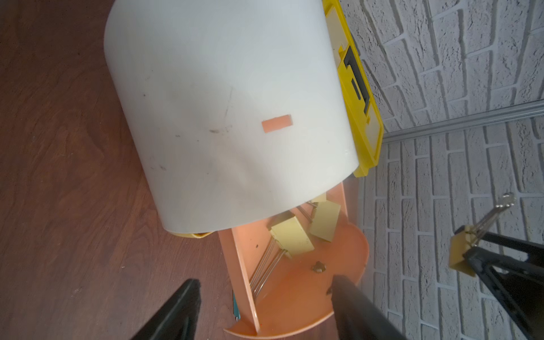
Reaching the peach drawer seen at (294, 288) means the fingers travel one inch right, four inches down and two inches forward.
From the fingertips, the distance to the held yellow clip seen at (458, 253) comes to ten inches.
